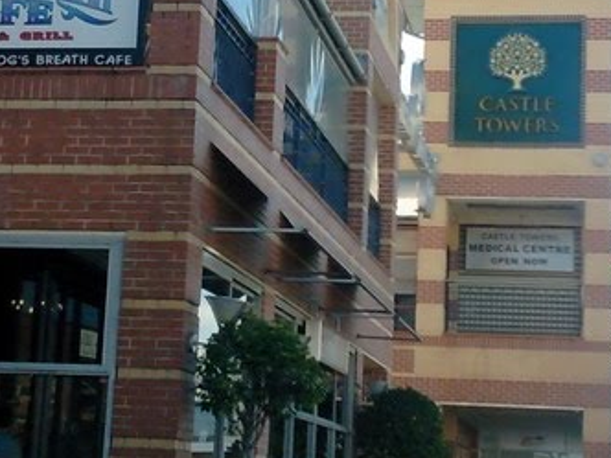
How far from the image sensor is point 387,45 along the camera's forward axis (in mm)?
24122

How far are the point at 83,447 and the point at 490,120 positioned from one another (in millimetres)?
23503

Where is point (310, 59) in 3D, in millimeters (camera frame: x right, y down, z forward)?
(50, -1789, 19091)

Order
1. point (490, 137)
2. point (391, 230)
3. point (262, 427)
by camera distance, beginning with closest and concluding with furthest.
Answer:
1. point (262, 427)
2. point (391, 230)
3. point (490, 137)

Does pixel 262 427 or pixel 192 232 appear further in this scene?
pixel 262 427

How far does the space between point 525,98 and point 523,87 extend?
9.0 inches

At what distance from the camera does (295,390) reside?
13.9 metres

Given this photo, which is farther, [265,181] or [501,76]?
[501,76]

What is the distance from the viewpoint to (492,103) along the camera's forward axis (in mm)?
35503

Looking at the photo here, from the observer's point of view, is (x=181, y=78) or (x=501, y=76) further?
(x=501, y=76)

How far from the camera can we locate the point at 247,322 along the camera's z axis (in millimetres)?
13602

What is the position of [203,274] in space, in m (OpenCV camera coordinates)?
(-0.78, 0.35, 13.91)

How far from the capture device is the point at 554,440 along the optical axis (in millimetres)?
37755

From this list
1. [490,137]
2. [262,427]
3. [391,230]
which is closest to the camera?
[262,427]

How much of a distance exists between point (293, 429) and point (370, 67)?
5647 millimetres

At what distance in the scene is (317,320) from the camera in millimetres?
19989

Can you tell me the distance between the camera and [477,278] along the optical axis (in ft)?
118

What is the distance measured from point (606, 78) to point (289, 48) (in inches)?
715

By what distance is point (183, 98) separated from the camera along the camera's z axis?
498 inches

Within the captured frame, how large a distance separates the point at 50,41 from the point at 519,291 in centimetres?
2361

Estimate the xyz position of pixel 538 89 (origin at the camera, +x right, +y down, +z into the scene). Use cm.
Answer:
(456, -274, 3554)

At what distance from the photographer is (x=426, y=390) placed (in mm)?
34839

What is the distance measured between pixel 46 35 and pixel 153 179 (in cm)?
132
